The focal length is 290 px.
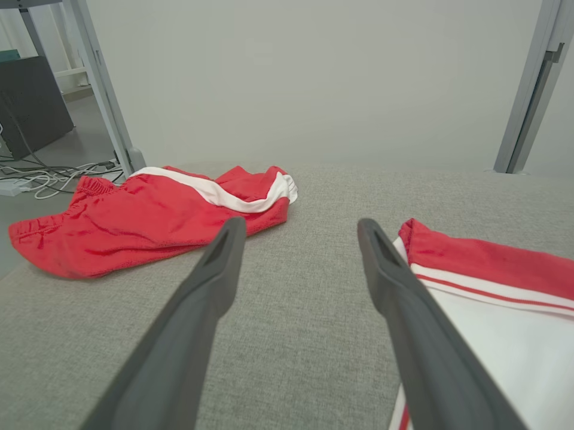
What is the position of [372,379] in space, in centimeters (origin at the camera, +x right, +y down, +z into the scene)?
(4.9, 9.4, 16.3)

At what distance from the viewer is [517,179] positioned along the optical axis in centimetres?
34.2

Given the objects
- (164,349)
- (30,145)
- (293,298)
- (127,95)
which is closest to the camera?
(164,349)

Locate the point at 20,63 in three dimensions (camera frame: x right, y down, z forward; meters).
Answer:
(-1.356, -0.772, 1.491)

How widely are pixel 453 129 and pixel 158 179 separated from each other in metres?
0.590

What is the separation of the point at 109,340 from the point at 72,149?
185.8cm

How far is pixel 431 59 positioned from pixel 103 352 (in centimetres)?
66.8

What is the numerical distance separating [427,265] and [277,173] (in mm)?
182

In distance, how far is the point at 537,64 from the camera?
0.494 m

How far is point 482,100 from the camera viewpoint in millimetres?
554

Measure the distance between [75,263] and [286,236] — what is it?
0.183 metres

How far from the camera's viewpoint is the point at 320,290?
0.218 metres

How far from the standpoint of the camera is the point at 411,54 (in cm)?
55.1

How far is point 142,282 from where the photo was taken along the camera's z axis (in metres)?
0.250

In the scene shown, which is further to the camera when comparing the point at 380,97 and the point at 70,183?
the point at 70,183

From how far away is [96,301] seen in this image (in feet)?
0.785

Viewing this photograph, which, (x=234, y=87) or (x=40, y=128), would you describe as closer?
(x=234, y=87)

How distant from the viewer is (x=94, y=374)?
0.189m

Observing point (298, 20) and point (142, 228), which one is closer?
point (142, 228)

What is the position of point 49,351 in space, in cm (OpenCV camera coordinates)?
(-16.3, 9.4, 20.8)

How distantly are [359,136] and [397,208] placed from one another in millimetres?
420

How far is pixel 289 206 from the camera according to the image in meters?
0.322

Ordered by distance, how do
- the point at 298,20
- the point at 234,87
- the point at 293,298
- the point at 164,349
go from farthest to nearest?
the point at 234,87
the point at 298,20
the point at 293,298
the point at 164,349
